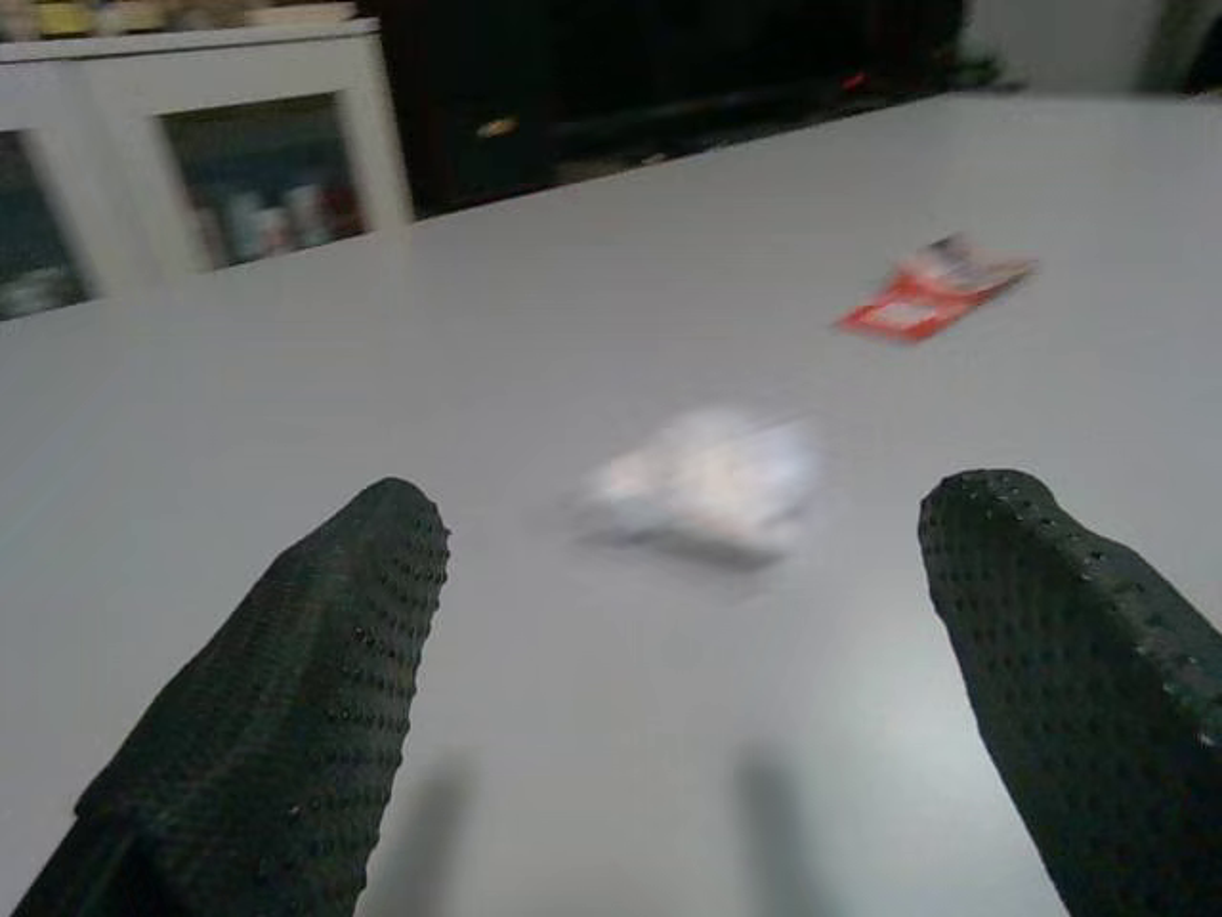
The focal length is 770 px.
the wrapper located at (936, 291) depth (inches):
17
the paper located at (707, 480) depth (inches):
10
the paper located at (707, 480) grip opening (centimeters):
5
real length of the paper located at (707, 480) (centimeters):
7
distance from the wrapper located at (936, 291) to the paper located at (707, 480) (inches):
11
